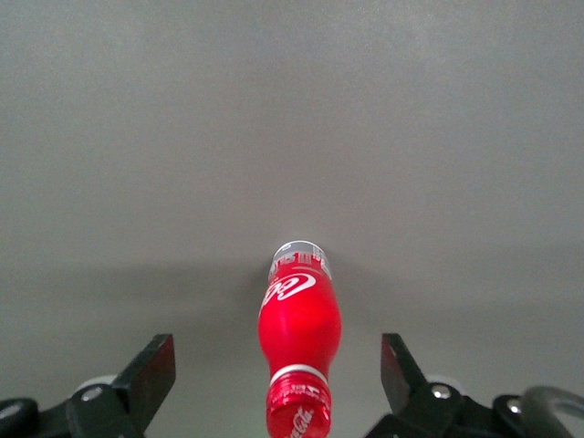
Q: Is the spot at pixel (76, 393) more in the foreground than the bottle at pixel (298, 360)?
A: Yes
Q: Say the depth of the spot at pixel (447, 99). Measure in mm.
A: 290 mm
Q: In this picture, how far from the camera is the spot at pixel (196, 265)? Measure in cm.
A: 31.9 cm
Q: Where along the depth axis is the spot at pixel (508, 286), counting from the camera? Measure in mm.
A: 328 mm
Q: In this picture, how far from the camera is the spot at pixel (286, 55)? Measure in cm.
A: 28.1 cm
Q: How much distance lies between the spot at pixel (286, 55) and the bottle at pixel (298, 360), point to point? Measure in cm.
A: 23.0 cm
